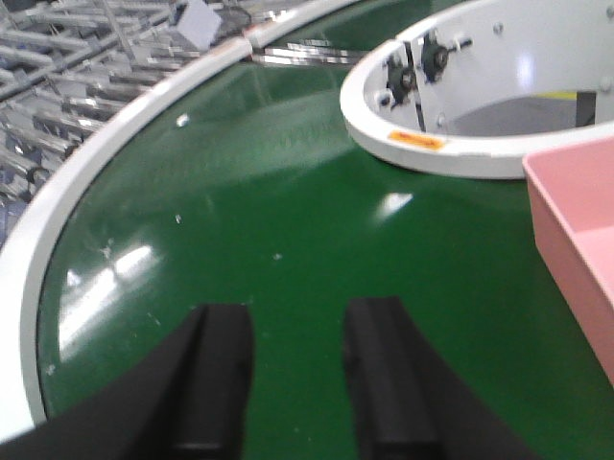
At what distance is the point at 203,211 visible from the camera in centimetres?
71.3

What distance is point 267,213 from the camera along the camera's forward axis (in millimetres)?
658

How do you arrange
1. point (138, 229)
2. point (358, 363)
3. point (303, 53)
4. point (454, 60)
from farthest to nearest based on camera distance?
point (303, 53)
point (454, 60)
point (138, 229)
point (358, 363)

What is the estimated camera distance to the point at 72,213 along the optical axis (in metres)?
0.842

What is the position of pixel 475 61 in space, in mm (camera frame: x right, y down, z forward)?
(385, -316, 1019)

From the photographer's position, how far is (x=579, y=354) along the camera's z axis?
1.218 feet

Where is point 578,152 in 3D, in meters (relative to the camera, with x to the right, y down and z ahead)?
(0.246, -0.049, 0.414)

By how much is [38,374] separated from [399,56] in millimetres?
785

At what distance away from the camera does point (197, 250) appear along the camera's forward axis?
63.6cm

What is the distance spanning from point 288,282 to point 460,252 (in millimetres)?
188

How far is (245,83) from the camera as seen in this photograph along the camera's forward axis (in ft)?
3.741

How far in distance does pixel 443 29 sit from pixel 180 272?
2.417 feet

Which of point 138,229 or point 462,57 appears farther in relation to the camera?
point 462,57

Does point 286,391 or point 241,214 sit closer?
point 286,391

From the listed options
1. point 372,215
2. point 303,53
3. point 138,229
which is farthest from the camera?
point 303,53

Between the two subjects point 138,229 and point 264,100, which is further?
point 264,100

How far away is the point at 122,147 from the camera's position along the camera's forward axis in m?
1.040

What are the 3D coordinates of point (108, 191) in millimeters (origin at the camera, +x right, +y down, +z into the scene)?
(-342, -34, 877)

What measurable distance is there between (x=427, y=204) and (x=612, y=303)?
29.0 cm

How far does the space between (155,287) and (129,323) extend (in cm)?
5.6

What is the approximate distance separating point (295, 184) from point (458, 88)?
54.3 cm

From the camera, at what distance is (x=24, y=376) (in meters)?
0.513

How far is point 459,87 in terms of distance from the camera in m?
1.039
